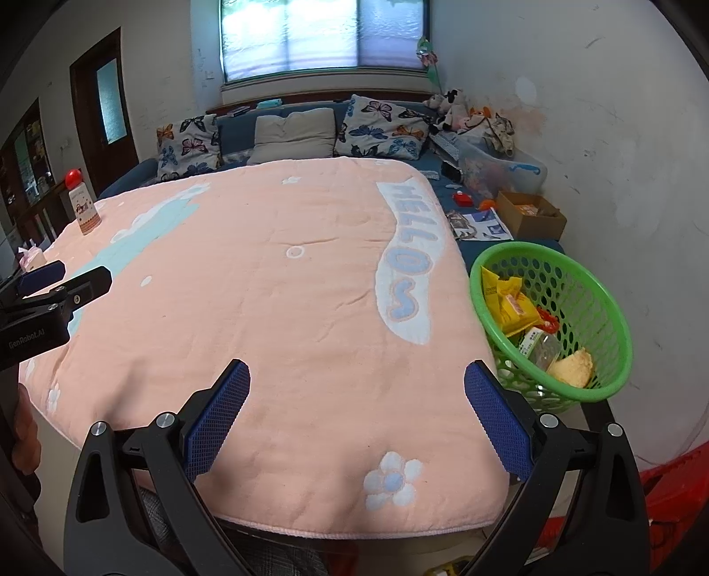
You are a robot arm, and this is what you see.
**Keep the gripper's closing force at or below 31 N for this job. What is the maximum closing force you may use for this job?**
The maximum closing force is 31 N.

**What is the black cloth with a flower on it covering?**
The cloth is pink, not black; it covers a table.

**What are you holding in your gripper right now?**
Nothing; the gripper's jaws are open and empty.

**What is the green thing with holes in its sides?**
A plastic basket.

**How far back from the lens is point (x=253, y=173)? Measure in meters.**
0.592 m.

